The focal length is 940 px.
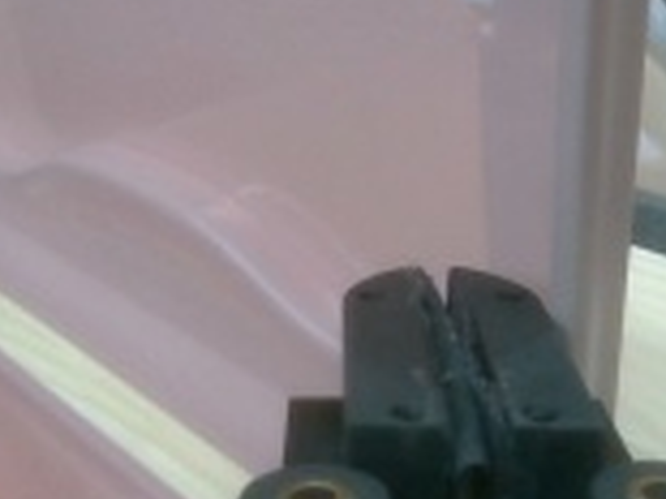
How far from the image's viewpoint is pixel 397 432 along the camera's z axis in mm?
75

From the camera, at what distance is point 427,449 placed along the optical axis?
76 millimetres

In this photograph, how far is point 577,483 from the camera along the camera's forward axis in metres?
0.075

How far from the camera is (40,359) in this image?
42.5 cm

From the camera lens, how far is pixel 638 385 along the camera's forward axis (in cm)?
35.9

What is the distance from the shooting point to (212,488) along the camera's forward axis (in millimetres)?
339

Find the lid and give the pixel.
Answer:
[186, 27]
